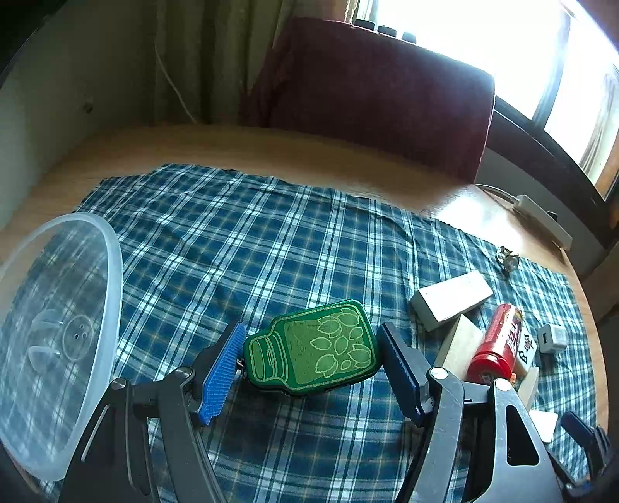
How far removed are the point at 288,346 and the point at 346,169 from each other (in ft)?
0.843

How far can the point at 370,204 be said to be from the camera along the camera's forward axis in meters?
0.240

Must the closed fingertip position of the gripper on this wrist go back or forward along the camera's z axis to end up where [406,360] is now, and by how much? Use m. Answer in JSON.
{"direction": "back", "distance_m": 0.050}

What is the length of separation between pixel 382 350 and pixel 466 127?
0.440 meters

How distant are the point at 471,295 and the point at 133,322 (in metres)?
0.261

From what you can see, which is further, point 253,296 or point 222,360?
point 253,296

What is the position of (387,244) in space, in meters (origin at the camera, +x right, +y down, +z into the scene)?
(0.070, -0.016, 0.206)

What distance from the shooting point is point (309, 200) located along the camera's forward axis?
0.230 meters

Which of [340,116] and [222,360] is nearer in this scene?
[222,360]

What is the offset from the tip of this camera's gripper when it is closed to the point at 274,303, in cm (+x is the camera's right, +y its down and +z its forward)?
(-2.3, -0.8, 2.4)

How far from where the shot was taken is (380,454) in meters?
0.099

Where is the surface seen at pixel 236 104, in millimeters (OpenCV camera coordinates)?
(-177, -381, 461)

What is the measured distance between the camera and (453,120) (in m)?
0.318

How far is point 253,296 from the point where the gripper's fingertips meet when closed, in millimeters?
46

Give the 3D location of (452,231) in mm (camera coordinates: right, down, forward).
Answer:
(167, -35, 241)

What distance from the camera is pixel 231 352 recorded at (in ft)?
0.312

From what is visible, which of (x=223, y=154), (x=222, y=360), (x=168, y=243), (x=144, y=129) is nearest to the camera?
(x=222, y=360)

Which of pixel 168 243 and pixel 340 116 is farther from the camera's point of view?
pixel 340 116

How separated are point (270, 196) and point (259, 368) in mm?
173

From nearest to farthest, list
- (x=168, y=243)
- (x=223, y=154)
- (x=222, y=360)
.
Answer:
(x=222, y=360), (x=168, y=243), (x=223, y=154)

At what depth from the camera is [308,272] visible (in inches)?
6.93

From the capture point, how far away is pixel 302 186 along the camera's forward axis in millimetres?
248

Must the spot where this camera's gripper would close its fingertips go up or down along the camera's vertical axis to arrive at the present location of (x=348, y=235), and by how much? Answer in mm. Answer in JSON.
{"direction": "up", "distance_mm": 59}

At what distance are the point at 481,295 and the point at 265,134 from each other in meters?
0.373

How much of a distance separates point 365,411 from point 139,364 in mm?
141

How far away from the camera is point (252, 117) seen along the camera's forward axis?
447 mm

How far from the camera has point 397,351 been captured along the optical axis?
9.0 cm
